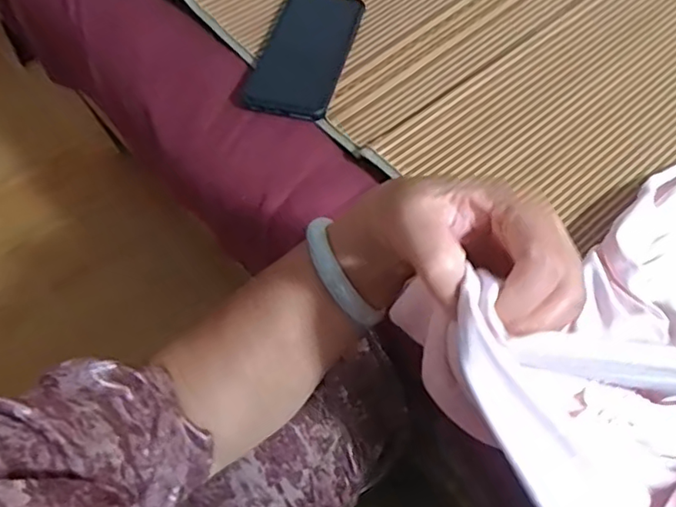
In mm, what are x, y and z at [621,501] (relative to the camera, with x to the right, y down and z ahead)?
(175, 154, 346)

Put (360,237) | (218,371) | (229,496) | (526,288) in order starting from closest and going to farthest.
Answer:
(526,288), (360,237), (218,371), (229,496)

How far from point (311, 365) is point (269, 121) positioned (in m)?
0.270

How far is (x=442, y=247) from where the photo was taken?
0.263m

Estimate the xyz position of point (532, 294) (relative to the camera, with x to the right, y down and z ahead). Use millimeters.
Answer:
(86, 18, 255)

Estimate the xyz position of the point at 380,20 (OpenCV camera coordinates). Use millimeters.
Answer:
(46, -240, 625)

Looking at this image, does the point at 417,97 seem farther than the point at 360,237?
Yes

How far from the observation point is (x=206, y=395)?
0.389 metres

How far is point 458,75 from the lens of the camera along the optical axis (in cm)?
59.0

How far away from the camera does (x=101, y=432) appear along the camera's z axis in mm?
329

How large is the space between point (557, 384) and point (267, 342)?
0.176 metres

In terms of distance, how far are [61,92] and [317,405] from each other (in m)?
1.075

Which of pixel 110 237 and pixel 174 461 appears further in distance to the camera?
pixel 110 237

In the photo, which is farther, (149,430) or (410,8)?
(410,8)

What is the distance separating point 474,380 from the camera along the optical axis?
0.278 metres

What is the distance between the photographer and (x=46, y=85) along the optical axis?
4.167 ft

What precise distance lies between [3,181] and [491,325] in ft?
3.776

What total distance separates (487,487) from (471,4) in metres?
0.488

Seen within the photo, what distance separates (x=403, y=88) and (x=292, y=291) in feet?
0.974

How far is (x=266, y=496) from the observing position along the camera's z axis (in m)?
0.445

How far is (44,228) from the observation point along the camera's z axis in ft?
3.730

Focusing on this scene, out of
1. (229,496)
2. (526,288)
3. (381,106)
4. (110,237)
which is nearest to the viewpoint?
(526,288)

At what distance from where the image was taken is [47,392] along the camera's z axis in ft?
1.088
